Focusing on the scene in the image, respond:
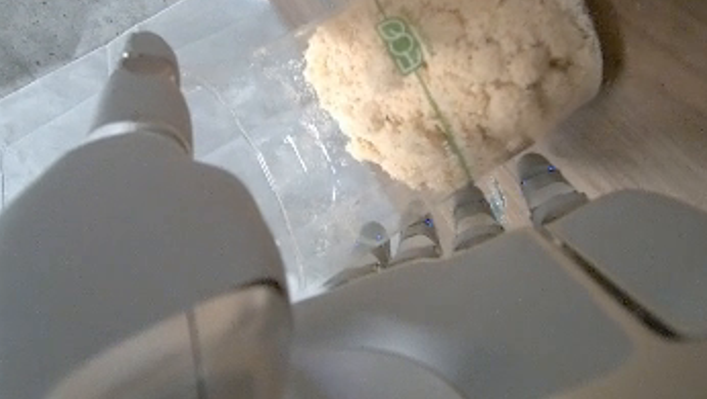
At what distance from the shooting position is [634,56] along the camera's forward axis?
0.140 metres

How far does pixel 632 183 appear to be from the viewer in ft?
0.562

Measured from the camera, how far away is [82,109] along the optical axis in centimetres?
80.0

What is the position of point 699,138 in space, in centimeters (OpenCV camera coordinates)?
(9.7, -1.7, 13.5)

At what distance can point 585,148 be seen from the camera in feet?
0.605

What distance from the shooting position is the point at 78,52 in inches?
35.48

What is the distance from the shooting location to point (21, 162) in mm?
768

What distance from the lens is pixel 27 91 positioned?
85.0 cm

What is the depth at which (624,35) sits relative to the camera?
13.9 centimetres

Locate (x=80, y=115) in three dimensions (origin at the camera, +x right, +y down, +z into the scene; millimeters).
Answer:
(-507, -143, 794)

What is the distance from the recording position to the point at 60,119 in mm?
798
